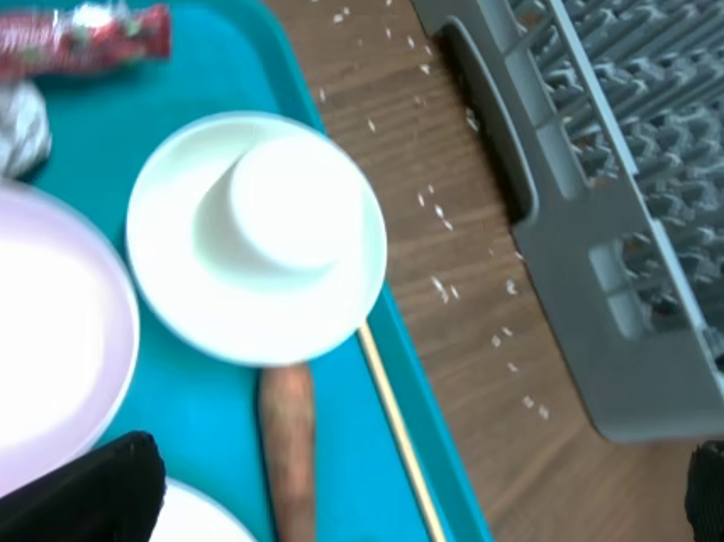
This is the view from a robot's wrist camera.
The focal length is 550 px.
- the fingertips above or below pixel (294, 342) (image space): below
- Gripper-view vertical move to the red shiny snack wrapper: up
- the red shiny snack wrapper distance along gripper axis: 17 cm
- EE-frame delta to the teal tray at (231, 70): left 11 cm; up 4 cm; forward 26 cm
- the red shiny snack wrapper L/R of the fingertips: left
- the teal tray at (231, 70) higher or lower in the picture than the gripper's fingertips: higher
